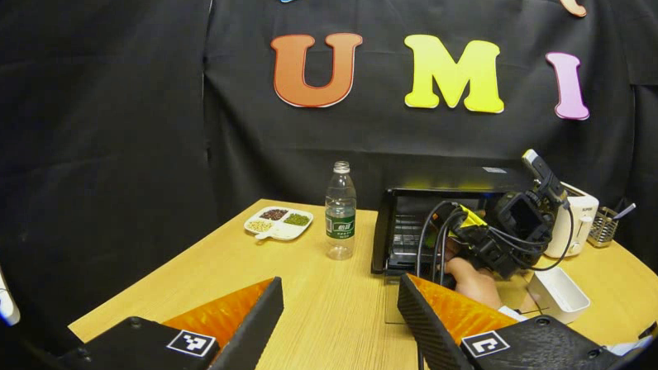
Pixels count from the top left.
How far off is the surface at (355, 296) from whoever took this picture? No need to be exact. 40 centimeters.
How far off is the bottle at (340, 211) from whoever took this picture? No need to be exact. 49 centimeters.
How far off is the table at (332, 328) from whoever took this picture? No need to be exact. 33 centimeters.
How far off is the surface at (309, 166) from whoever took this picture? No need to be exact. 89 centimeters.
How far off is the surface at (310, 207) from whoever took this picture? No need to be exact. 79 centimeters.
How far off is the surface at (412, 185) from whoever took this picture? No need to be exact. 40 centimeters.
